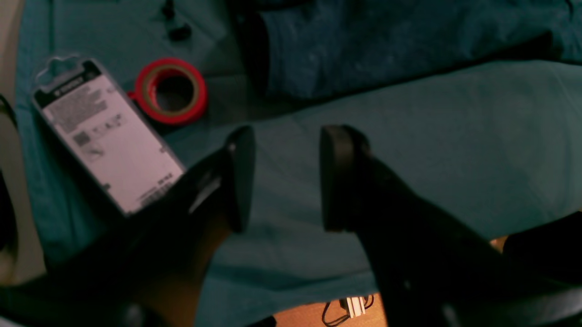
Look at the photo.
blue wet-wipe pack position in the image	Not in view.
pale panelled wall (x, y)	Not in frame.
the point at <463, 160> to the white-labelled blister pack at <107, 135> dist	0.282 metres.
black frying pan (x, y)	No black frying pan visible.
